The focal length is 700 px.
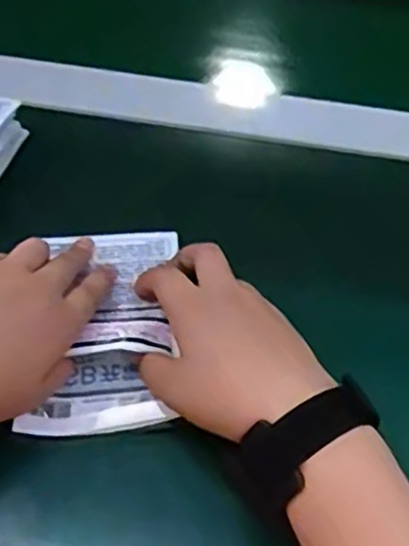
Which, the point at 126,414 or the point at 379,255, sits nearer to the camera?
the point at 126,414

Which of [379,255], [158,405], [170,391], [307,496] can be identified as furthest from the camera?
[379,255]

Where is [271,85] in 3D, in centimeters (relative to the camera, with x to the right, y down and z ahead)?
(12.4, -34.6, 127.0)

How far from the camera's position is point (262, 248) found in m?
0.59

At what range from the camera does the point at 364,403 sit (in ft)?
1.12

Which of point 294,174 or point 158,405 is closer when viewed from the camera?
point 158,405

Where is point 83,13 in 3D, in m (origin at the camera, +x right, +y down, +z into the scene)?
(-0.177, -0.380, 1.010)

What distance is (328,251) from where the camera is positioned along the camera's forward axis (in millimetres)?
605

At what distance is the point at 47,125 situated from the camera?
0.53 meters

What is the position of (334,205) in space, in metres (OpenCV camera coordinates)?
(0.108, -0.056, 0.576)

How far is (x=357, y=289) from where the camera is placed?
2.069 feet

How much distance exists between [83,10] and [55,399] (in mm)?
752

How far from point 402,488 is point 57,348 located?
0.19m

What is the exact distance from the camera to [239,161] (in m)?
0.54

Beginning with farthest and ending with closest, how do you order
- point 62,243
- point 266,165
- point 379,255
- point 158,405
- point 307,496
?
point 379,255, point 266,165, point 62,243, point 158,405, point 307,496

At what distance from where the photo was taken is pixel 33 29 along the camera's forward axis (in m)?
0.98

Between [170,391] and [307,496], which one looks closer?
[307,496]

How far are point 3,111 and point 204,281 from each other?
0.662ft

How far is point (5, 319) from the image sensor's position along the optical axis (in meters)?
0.36

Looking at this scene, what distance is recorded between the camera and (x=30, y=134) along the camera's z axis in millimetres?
526

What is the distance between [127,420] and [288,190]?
0.783ft

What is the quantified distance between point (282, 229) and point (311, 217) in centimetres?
2.7

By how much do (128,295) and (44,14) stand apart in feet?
2.18
